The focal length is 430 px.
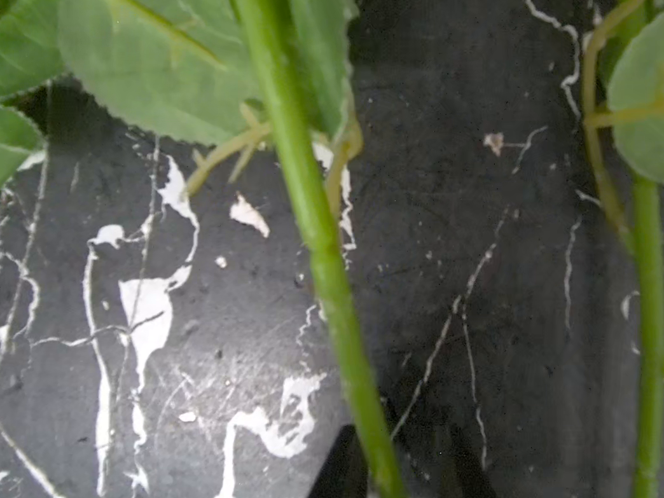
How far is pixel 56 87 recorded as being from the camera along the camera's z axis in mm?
113

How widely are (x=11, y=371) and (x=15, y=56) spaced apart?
3.01 inches

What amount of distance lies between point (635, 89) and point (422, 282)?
0.058m

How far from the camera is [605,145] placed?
0.280 ft

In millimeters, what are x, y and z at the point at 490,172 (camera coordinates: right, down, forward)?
(37, -17, 93)

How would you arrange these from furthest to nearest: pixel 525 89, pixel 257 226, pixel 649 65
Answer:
pixel 257 226 → pixel 525 89 → pixel 649 65

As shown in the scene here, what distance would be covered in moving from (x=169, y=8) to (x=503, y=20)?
2.65 inches

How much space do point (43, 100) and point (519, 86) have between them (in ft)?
0.374

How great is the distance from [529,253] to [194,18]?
0.081m

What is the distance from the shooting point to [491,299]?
0.322 feet

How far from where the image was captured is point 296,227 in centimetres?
10.6

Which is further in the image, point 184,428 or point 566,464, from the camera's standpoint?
point 184,428

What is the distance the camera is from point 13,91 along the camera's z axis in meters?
0.099

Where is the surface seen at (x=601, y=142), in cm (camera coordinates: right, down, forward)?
(6.0, -2.2, 8.5)

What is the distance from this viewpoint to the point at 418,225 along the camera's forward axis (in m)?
0.099

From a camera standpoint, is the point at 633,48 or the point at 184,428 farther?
the point at 184,428

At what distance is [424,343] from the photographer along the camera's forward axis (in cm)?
10.4

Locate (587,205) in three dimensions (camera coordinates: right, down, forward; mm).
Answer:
(59, -9, 89)

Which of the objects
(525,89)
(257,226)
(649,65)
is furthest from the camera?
(257,226)

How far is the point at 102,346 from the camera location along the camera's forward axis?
0.123 meters

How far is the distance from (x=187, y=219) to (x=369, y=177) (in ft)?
0.150

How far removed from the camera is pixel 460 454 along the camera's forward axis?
0.082 meters
